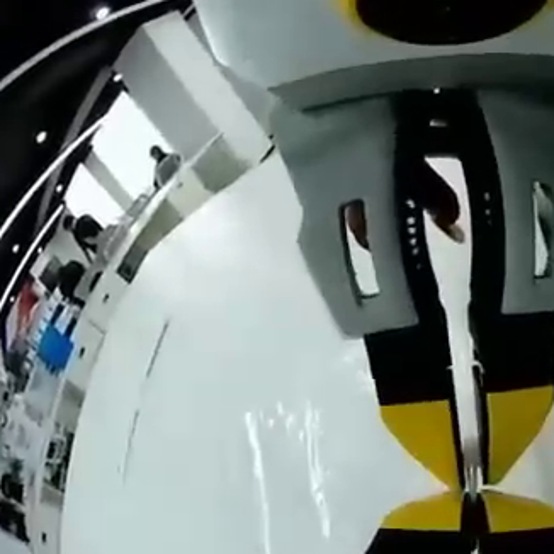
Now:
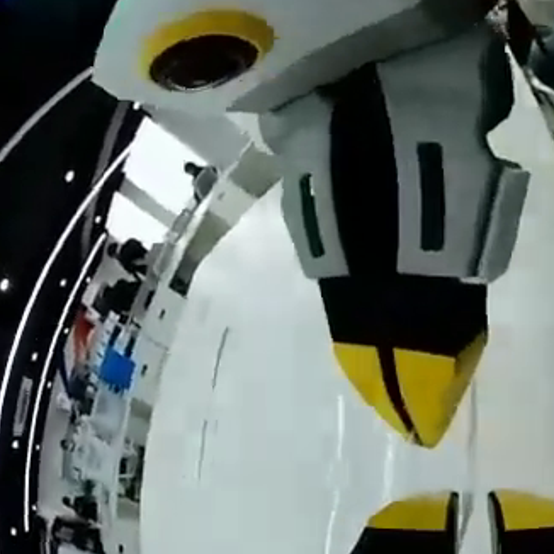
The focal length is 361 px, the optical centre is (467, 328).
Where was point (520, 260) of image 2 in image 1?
hidden
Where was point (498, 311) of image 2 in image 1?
hidden
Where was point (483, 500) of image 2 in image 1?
hidden
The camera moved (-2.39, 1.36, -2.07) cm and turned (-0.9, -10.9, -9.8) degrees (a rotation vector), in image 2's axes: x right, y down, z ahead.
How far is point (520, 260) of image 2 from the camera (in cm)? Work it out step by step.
Same point in image 1: hidden, so can't triangulate
Depth by eye ≈ 29.5 cm
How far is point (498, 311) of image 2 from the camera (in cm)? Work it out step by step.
Same point in image 1: hidden, so can't triangulate
Depth by eye ≈ 27.2 cm
